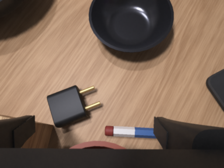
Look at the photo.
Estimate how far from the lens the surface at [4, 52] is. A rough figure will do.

0.22 m

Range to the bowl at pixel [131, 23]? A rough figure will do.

0.22 m

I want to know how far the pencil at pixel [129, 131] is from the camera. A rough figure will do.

0.18 m

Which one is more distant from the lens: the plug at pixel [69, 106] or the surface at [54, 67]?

the surface at [54, 67]

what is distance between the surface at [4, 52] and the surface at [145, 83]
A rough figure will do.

0.18 m

